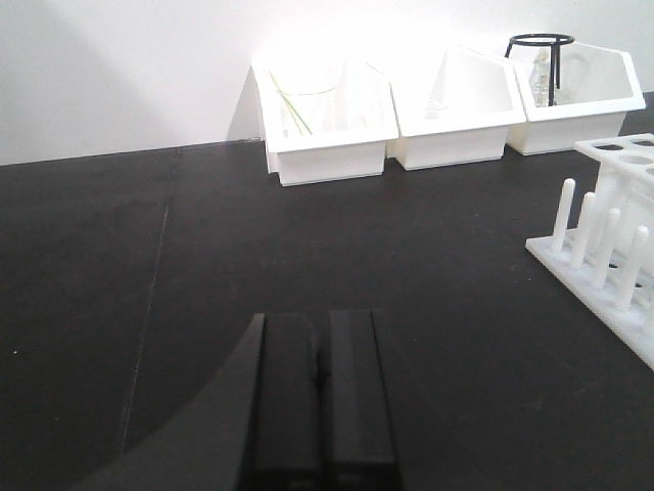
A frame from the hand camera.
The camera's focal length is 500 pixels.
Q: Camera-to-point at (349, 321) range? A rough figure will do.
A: About 0.11 m
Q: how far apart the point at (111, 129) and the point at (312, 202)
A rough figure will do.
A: About 0.38 m
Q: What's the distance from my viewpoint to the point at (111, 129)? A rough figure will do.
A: About 0.77 m
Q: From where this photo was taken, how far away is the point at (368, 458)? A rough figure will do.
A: About 0.07 m
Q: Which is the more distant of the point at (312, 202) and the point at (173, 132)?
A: The point at (173, 132)
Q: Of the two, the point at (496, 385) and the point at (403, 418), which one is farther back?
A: The point at (496, 385)
